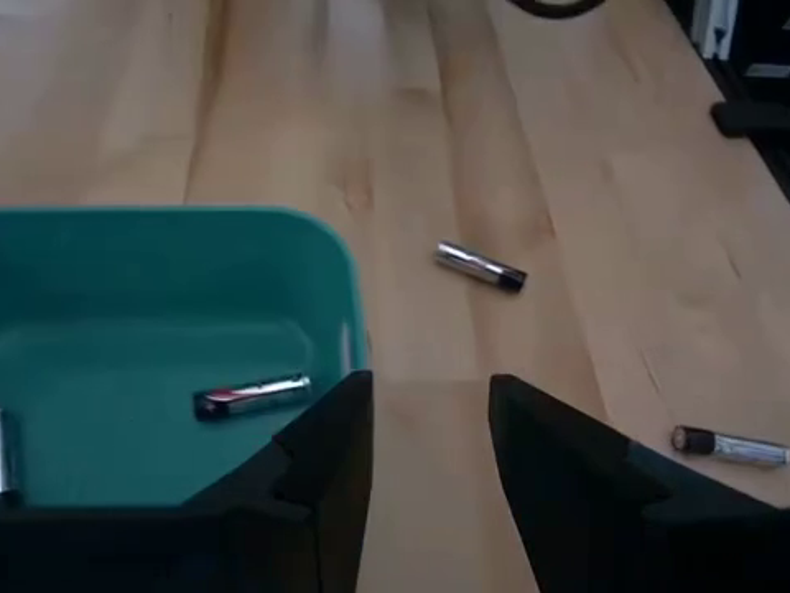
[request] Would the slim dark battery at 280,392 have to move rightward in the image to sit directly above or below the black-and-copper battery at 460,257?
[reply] yes
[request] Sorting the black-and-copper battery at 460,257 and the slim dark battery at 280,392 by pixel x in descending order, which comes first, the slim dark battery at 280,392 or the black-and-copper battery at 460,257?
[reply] the black-and-copper battery
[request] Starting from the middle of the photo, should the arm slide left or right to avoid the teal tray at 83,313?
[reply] right
